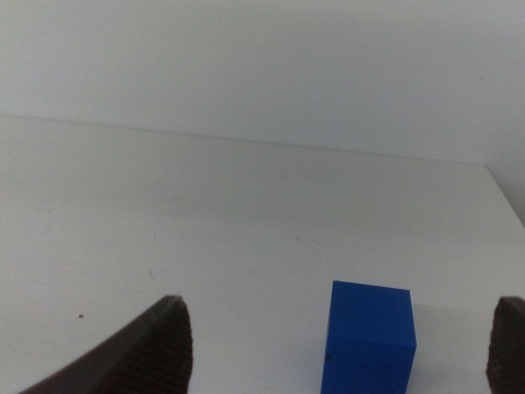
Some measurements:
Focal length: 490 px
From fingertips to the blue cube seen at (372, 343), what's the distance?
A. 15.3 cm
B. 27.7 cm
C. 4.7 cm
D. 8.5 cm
A
